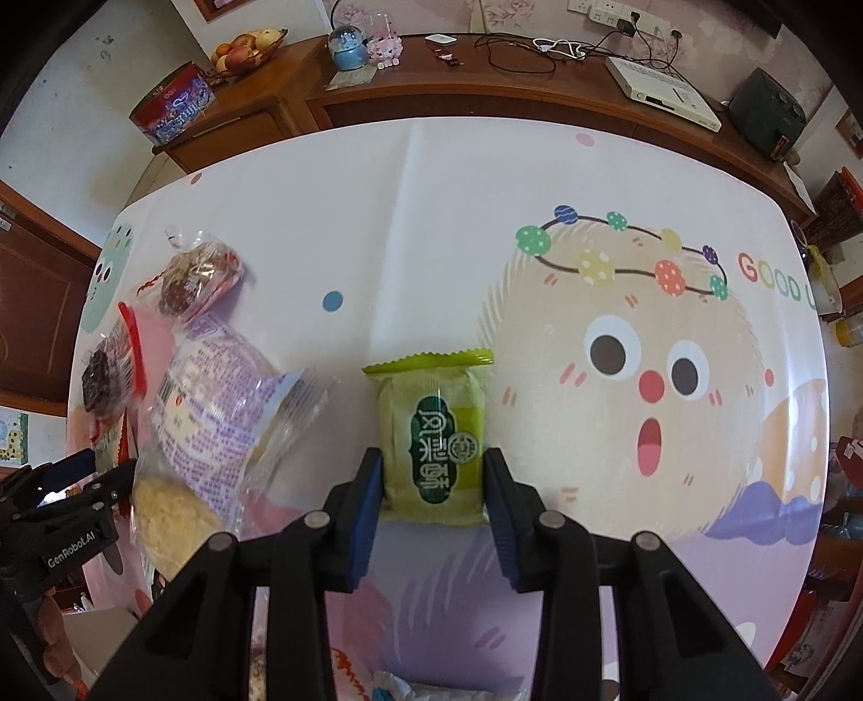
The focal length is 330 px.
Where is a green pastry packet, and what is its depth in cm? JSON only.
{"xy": [430, 395], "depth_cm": 11.5}
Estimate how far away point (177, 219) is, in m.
0.178
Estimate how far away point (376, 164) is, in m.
0.161
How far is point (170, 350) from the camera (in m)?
0.155
